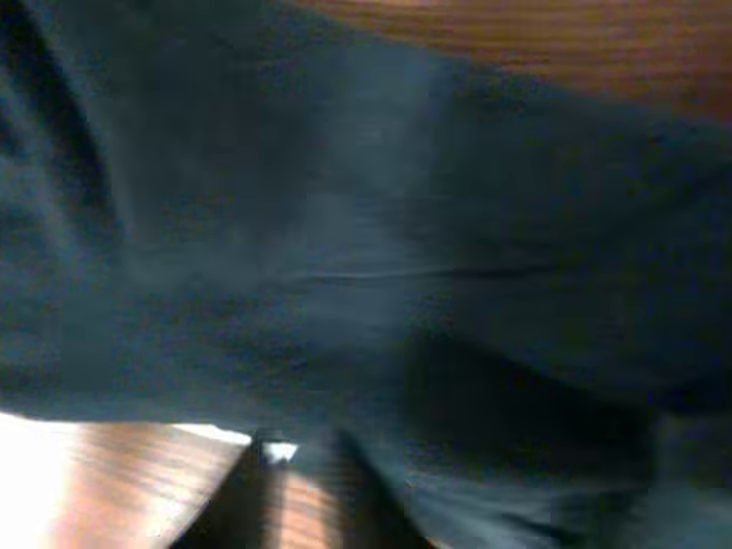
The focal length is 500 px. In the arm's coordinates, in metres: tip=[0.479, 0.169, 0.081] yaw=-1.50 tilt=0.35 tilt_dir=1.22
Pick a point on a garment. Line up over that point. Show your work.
Garment: pixel (237, 218)
Going straight down, the gripper lands at: (381, 309)
Error right in the image: about -0.053 m
Error up in the image: about 0.029 m
Image right, in the arm's axes = (cos(yaw), sin(yaw)) = (cos(-1.50), sin(-1.50)) = (0.071, -0.997)
Image up, in the arm's axes = (-sin(yaw), cos(yaw)) = (0.997, 0.071)
Move = error right * image right + error up * image up = -0.053 * (0.071, -0.997) + 0.029 * (0.997, 0.071) = (0.025, 0.055) m
New position = tip + move = (0.479, 0.169) + (0.025, 0.055) = (0.504, 0.224) m
Distance to move = sqrt(0.025^2 + 0.055^2) = 0.060 m
Lined up before the move (within 0.02 m)? 0.060 >= 0.02, so no
